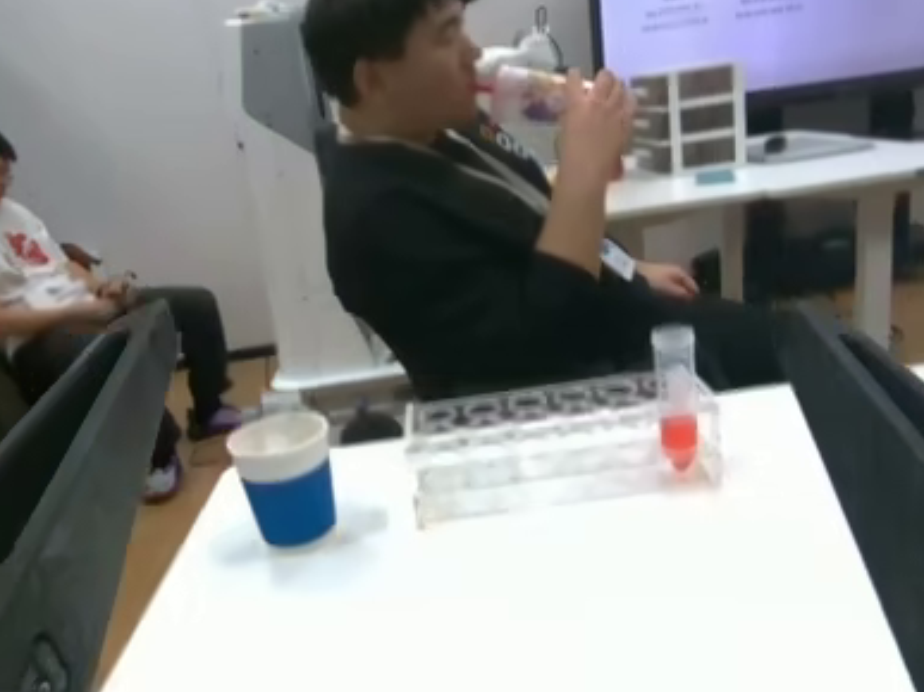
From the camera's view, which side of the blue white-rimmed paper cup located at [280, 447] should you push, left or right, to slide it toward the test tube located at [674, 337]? Left.
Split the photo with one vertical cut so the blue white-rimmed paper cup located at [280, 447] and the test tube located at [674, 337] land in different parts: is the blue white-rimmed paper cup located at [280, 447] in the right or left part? Left.
